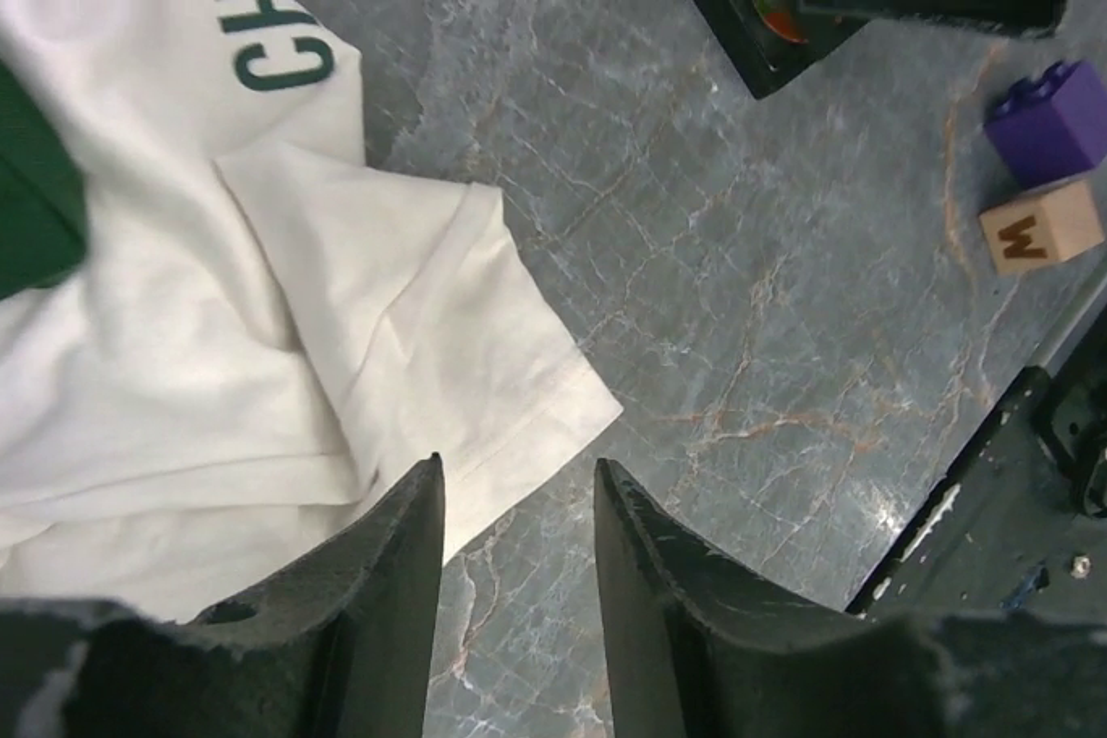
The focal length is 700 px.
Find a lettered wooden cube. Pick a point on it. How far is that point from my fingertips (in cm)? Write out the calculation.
Where the fingertips would meet: pixel (519, 478), depth ~ 14.9 cm
Lettered wooden cube: pixel (1043, 225), depth ~ 29.5 cm
Forward = object depth - fingertip depth = 29.5 - 14.9 = 14.6 cm
Right of the fingertips ~ 22.1 cm
Down from the fingertips ~ -8.9 cm
Straight-line distance = sqrt(forward**2 + right**2 + down**2) = sqrt(14.6**2 + 22.1**2 + (-8.9)**2) = 27.9 cm
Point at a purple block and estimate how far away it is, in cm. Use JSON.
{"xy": [1054, 117], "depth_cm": 30.0}
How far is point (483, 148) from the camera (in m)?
0.244
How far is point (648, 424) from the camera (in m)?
0.261
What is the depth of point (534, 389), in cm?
23.9
